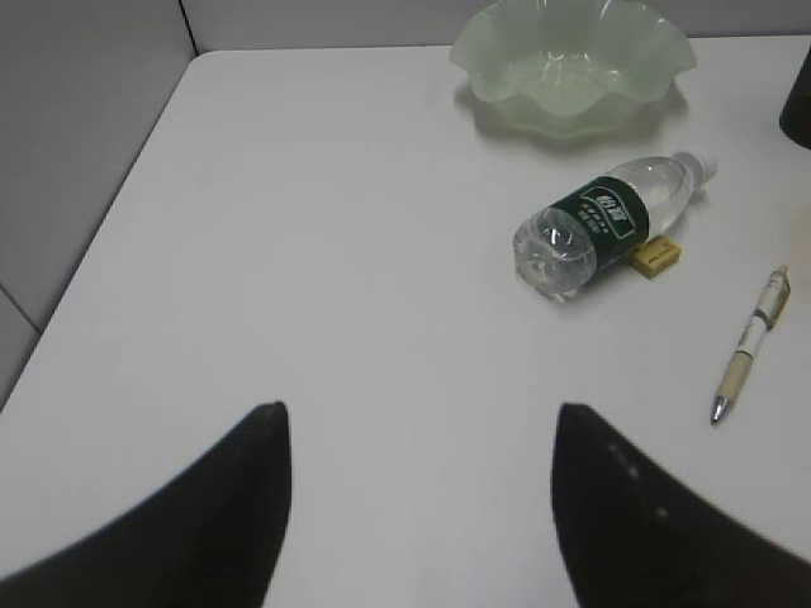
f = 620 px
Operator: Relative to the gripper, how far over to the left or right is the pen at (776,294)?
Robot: 24.5 centimetres right
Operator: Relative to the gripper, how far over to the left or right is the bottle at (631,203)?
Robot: 14.9 centimetres right
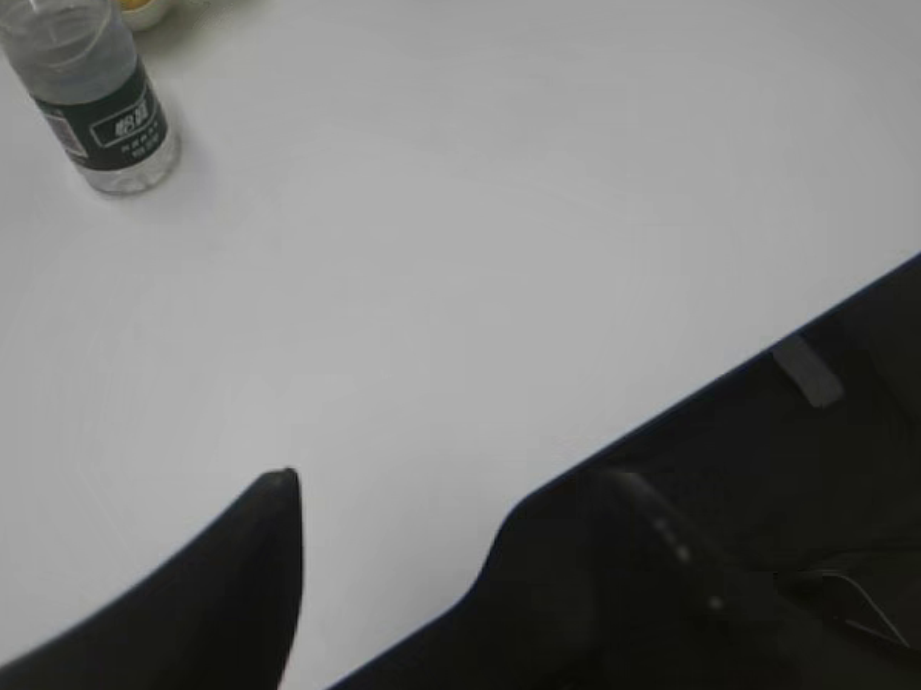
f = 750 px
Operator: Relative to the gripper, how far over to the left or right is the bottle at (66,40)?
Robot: 17.4 centimetres left
